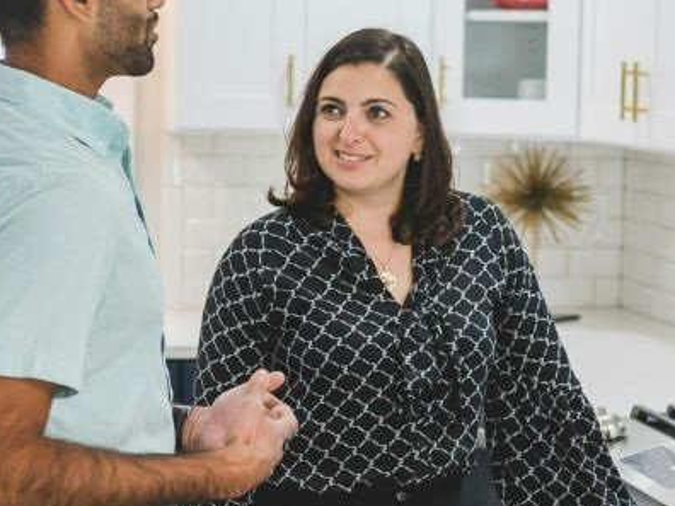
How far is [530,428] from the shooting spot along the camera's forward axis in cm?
299

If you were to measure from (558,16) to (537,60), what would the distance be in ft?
0.42

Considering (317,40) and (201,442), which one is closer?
(201,442)

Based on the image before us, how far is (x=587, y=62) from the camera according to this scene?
4513 millimetres

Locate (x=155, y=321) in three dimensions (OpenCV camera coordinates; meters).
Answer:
(-0.19, 0.07, 2.03)

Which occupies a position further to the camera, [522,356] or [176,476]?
[522,356]

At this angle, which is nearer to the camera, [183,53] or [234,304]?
[234,304]

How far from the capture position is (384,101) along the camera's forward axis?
2.83 metres

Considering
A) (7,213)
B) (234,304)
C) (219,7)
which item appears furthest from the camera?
(219,7)

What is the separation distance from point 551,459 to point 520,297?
256 millimetres

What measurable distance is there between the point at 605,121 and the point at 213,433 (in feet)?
8.38

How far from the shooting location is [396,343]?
2.76m

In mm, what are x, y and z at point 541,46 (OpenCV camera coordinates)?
(481, -486, 4658)

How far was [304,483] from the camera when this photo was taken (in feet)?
9.08

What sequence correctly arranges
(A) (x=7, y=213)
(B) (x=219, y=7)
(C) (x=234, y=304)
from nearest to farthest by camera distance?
(A) (x=7, y=213) < (C) (x=234, y=304) < (B) (x=219, y=7)

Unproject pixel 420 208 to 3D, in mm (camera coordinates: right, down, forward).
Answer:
(121, -64, 2876)

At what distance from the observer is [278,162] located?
5098mm

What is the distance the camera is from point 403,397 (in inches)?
109

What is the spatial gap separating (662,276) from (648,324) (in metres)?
0.13

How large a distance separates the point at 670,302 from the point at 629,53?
910 mm

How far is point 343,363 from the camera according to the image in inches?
108

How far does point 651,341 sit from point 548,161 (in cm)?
69

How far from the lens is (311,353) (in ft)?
9.06
